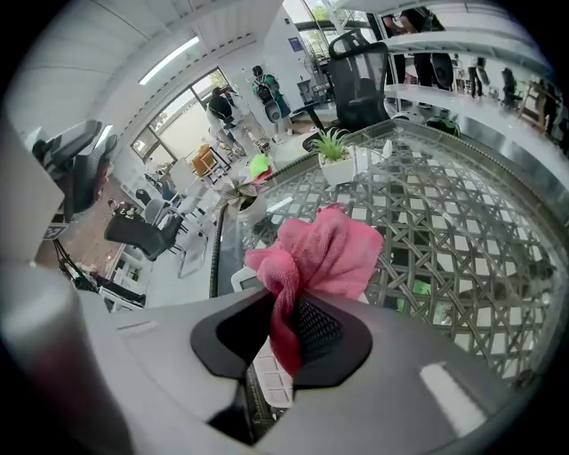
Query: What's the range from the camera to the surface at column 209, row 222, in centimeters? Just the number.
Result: 181
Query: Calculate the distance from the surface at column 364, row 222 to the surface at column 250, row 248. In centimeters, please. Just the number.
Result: 19
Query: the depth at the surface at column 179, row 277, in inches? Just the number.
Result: 53
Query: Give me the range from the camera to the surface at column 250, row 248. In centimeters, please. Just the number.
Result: 23
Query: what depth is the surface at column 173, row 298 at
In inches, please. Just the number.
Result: 47
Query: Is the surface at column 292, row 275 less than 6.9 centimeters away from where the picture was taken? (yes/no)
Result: no
